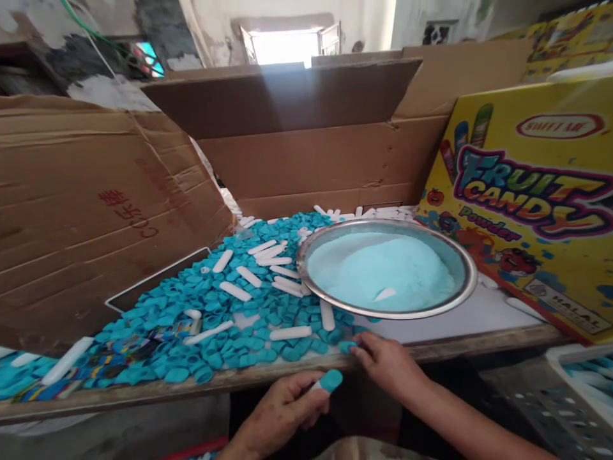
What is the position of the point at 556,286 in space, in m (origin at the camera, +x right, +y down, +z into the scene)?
(0.441, 0.133, 0.332)

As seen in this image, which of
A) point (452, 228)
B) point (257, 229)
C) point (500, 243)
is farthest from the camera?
point (257, 229)

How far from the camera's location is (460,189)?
1.592 ft

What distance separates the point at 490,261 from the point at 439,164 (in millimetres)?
354

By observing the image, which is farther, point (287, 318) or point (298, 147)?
point (298, 147)

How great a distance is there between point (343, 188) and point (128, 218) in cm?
56.0

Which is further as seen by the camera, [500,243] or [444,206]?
[444,206]

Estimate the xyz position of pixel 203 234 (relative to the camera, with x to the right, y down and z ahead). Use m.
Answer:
(-0.278, 0.018, 0.558)

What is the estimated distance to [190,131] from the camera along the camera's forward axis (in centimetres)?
132.1

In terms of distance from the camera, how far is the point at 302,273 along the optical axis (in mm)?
419

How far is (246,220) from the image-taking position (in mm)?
751

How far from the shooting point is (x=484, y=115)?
15.40 inches

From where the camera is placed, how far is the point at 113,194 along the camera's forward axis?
384 millimetres

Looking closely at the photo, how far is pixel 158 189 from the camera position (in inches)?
17.49

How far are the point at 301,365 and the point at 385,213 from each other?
0.629 meters

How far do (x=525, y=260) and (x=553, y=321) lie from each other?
0.149 meters

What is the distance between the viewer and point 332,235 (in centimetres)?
58.7

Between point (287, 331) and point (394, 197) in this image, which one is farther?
point (394, 197)

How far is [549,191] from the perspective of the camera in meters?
0.309

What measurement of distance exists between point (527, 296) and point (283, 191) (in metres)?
0.689

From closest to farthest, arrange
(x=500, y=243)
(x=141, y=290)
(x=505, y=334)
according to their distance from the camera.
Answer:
(x=505, y=334) < (x=500, y=243) < (x=141, y=290)

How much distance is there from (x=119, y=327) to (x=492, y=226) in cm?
84.9

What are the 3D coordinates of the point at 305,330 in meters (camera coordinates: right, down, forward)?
(0.000, 0.250, 0.373)
